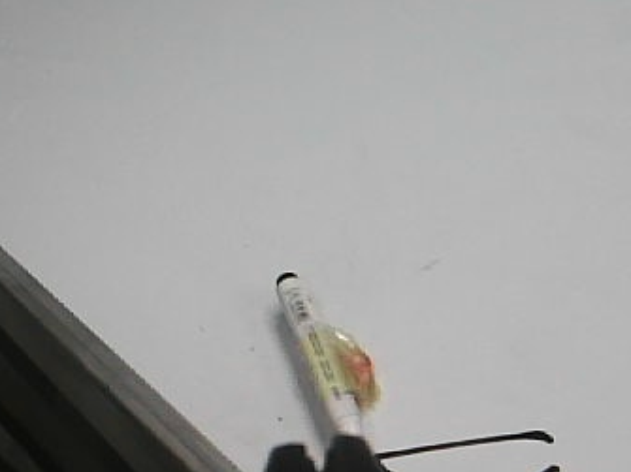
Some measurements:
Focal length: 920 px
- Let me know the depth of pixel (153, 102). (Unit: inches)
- 27.9in
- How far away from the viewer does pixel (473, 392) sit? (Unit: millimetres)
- 445mm
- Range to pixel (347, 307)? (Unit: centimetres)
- 51.0cm
